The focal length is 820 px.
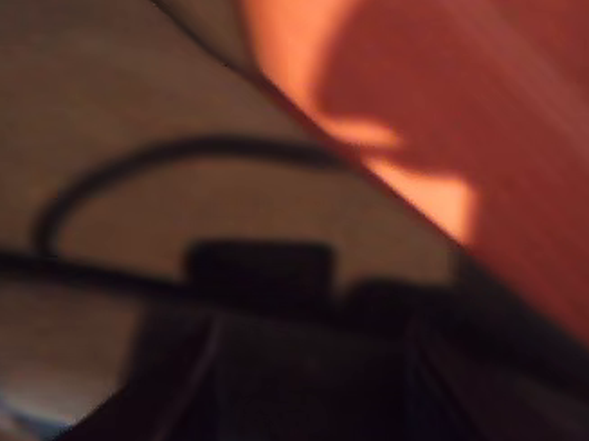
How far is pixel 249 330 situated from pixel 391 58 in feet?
0.190

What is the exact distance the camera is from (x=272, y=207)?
15.3 cm

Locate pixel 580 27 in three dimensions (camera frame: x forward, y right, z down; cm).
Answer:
(14.2, 5.0, -3.4)

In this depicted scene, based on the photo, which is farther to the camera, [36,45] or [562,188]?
[36,45]

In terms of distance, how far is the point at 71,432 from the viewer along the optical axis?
9.5cm

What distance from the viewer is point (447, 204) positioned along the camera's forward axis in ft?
0.488

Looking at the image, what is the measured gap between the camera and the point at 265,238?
0.501 ft

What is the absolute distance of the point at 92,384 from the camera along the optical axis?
156 mm

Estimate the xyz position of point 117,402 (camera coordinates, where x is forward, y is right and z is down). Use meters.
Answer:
(0.102, -0.022, 0.022)

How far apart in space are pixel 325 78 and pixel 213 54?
2.4 cm

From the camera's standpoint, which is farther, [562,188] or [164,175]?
[164,175]

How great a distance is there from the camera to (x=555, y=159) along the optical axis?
14.2cm

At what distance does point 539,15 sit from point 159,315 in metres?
0.089

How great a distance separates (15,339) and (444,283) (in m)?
0.085

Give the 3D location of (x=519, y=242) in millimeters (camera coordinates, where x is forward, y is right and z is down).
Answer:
(143, 39, 4)

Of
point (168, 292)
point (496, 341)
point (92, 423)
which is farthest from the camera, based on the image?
point (168, 292)

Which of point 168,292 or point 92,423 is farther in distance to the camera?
point 168,292

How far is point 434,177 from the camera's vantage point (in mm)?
150

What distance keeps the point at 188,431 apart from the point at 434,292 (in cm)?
5.3

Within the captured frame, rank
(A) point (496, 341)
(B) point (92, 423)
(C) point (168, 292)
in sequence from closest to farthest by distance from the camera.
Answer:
(B) point (92, 423) < (A) point (496, 341) < (C) point (168, 292)

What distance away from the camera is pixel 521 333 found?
0.136m

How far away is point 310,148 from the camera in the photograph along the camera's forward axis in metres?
0.153

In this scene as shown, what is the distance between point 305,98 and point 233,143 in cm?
1.7
